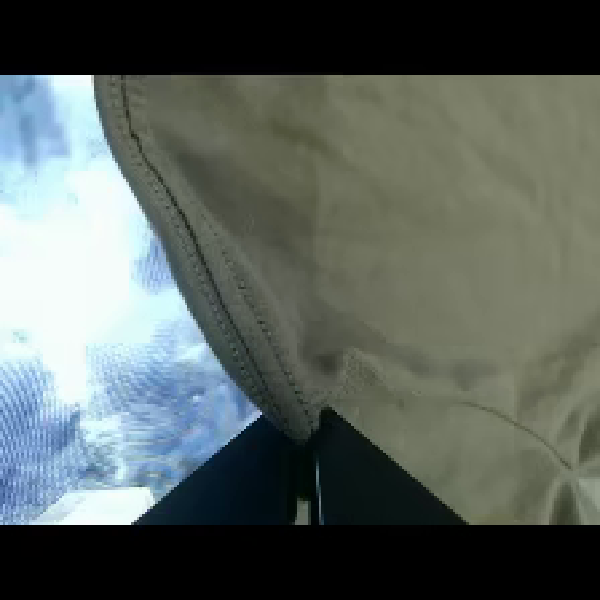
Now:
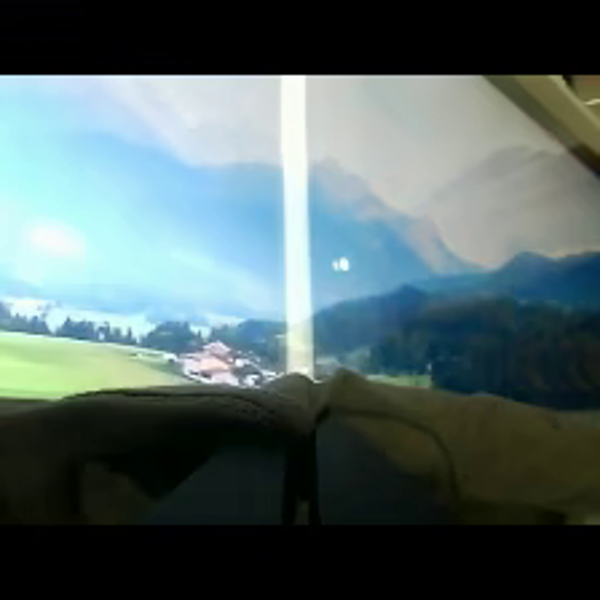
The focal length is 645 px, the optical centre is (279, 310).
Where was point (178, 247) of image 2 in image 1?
out of view
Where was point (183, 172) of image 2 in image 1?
out of view
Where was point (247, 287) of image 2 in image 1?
out of view
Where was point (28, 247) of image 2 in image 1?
out of view
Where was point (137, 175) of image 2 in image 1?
out of view
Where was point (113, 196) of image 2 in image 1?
out of view
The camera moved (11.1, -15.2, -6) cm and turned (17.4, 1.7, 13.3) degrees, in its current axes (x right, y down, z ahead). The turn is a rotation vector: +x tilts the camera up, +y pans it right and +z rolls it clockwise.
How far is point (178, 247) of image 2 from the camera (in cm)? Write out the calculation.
Match in image 1: out of view, so can't triangulate
Estimated depth ~ 38.4 cm
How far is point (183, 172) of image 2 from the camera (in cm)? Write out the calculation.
Match in image 1: out of view, so can't triangulate
Estimated depth ~ 39.8 cm
